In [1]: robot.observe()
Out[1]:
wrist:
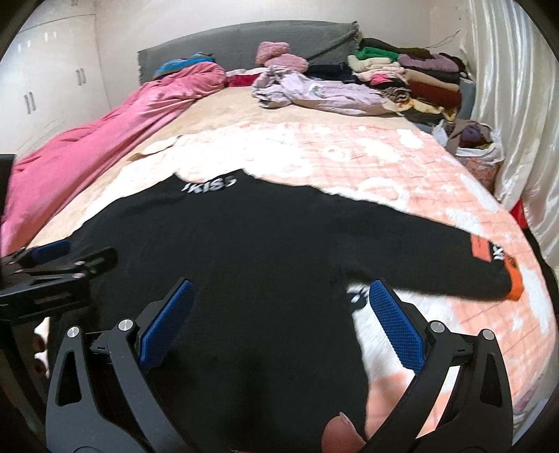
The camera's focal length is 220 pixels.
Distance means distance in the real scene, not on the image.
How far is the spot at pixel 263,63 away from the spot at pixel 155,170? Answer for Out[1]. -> 151.8 cm
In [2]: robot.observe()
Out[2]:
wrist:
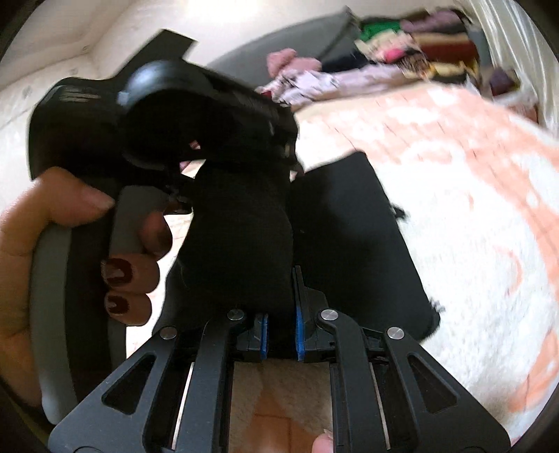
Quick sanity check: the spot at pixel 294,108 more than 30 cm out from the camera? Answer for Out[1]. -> yes
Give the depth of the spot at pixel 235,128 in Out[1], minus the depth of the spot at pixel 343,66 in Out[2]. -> -71.2 cm
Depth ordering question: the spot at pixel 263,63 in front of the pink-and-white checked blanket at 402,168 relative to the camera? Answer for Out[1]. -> no
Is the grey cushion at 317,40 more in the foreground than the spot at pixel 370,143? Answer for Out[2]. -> no
